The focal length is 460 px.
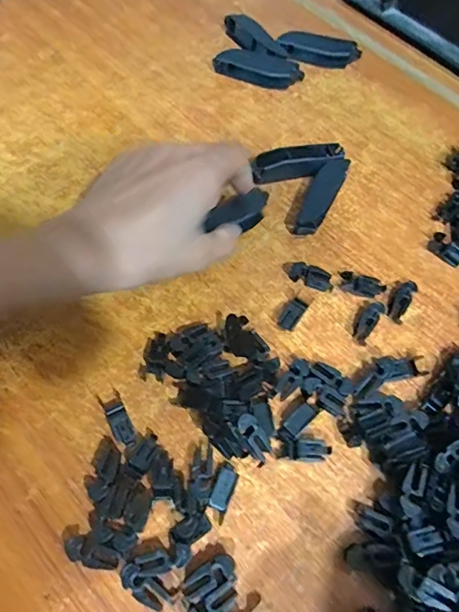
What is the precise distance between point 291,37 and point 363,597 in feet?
1.384

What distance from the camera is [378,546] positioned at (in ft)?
0.752

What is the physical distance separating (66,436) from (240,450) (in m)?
0.097

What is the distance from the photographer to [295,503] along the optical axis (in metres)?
0.245

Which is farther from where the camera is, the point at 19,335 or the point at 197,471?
the point at 19,335

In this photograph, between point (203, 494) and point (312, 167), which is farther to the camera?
point (312, 167)

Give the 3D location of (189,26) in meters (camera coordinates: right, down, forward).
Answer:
(-0.037, -0.259, 0.424)

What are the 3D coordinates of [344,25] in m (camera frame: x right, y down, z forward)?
(0.112, -0.273, 0.447)

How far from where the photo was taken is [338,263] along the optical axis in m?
0.317

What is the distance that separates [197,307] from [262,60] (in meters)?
0.238

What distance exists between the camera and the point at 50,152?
34.5cm

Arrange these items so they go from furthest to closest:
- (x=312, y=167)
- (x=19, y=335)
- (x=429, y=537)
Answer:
(x=312, y=167) → (x=19, y=335) → (x=429, y=537)

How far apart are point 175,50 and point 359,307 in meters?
0.283

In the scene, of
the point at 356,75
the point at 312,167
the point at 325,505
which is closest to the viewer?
the point at 325,505

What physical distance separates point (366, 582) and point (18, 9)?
522mm

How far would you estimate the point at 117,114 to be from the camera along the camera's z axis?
1.200ft

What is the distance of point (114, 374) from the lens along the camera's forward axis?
27.1 centimetres

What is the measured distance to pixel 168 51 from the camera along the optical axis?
1.329 ft

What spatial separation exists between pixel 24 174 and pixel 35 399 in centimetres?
17.0

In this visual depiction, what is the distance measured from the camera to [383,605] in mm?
224

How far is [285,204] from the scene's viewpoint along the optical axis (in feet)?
1.107

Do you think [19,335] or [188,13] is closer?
[19,335]

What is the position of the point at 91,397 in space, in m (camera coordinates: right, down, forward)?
(-0.079, 0.053, 0.264)
